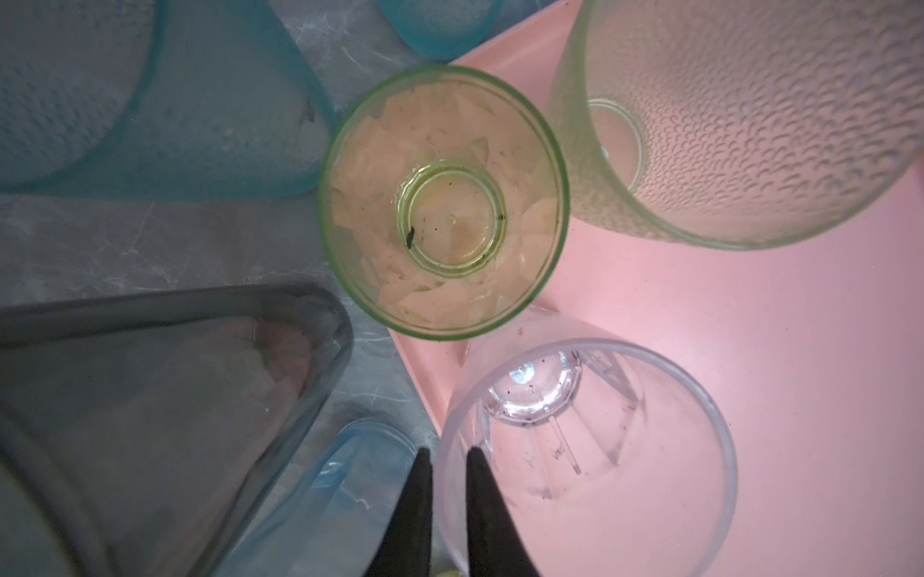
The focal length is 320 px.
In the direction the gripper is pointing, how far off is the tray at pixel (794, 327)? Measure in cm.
Ignoring sideways offset, the tray at pixel (794, 327) is ahead of the fingertips along the approach axis by 7.8 cm.
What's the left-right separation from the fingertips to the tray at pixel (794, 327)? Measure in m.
To be in line with the tray at pixel (794, 327), the fingertips should slide 0.179 m right.
